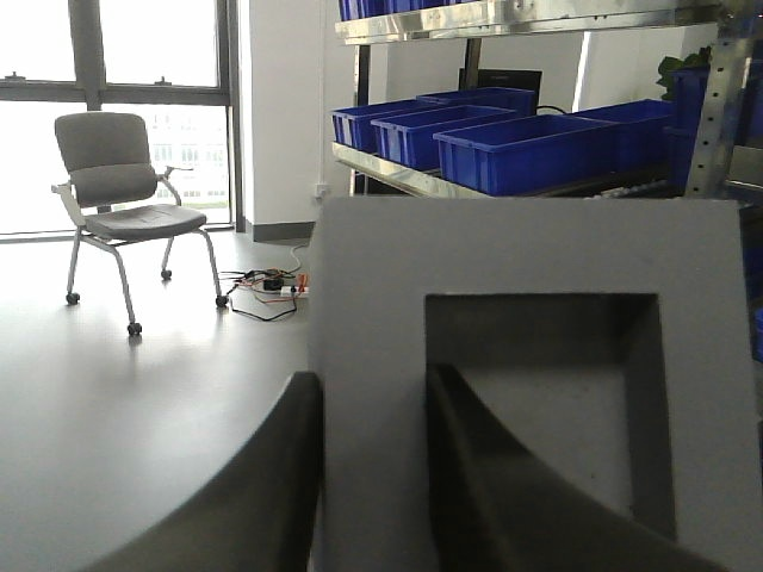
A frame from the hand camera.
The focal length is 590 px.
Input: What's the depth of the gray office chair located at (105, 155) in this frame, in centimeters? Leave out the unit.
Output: 268.9
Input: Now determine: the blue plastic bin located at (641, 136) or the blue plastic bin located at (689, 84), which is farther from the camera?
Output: blue plastic bin located at (641, 136)
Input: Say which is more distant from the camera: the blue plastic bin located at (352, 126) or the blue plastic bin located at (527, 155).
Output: blue plastic bin located at (352, 126)
